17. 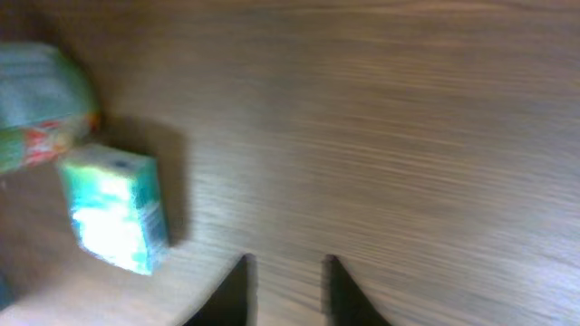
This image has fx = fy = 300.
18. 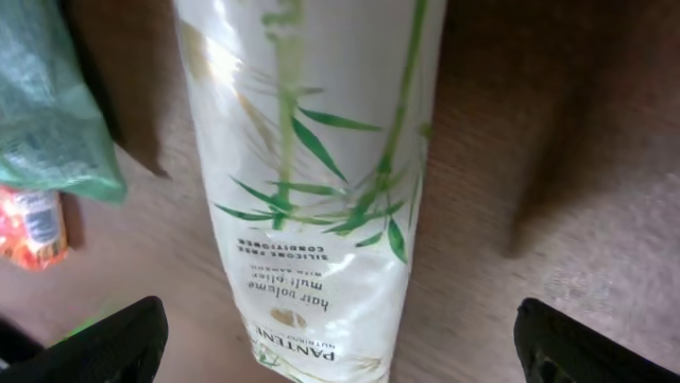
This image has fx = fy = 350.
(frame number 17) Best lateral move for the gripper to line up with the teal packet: left.
